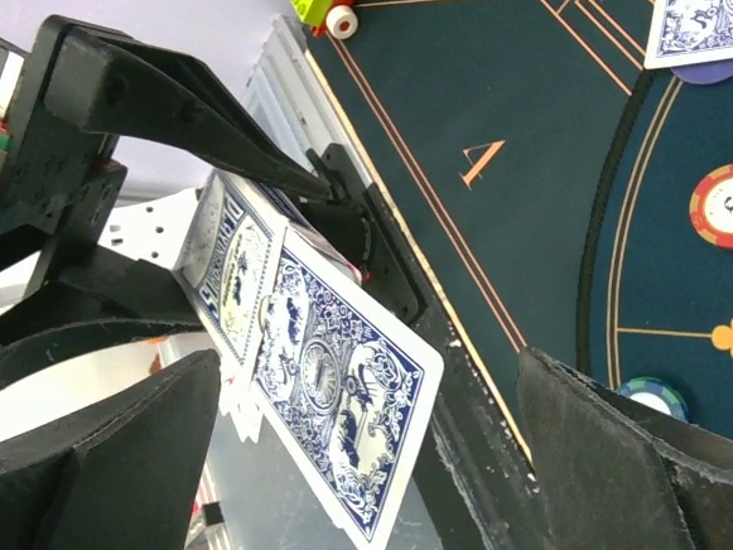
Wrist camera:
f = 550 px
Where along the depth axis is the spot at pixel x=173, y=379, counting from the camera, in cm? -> I'd say 11.5cm.
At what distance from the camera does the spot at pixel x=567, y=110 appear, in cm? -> Looks like 34.9cm.
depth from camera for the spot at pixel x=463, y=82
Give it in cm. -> It's about 41.8cm away.
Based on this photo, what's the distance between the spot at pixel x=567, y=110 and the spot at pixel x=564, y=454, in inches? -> Just about 11.5in.
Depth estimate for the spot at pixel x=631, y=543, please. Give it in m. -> Close to 0.082m.
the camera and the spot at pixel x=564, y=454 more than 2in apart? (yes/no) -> Yes
